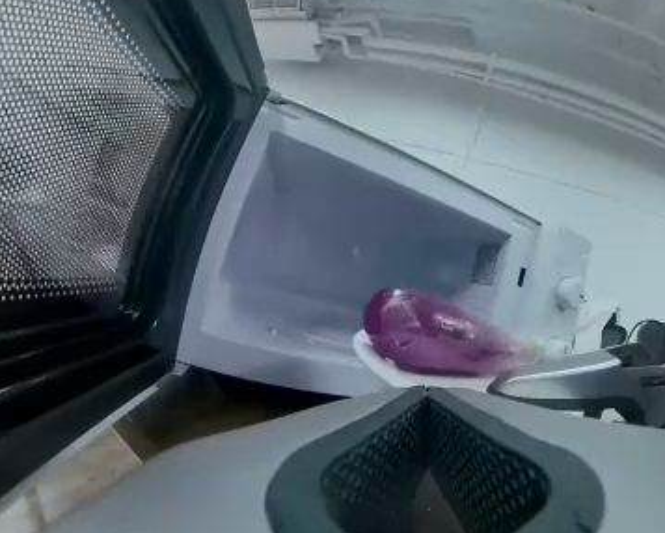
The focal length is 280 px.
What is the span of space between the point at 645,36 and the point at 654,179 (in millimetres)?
1415

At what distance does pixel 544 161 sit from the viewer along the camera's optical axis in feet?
6.155

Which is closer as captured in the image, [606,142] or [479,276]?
[479,276]

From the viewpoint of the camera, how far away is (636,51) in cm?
106.2

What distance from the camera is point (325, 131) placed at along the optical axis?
238mm

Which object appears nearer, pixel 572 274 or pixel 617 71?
pixel 572 274

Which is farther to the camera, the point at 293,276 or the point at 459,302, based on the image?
the point at 293,276

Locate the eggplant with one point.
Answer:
[431, 328]

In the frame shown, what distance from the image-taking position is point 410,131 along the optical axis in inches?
93.28

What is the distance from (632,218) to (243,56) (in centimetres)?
295.7

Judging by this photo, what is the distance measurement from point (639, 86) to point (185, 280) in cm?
343.5

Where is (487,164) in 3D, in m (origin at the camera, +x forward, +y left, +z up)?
(2.076, -1.293, 0.892)

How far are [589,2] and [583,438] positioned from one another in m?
3.307

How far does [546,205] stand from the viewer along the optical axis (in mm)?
1848

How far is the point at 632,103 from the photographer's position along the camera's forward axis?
1.148 m

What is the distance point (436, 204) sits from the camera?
10.44 inches

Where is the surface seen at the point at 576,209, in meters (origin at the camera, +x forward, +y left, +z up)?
(1.739, -2.013, 0.470)

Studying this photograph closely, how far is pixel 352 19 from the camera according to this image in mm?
2123
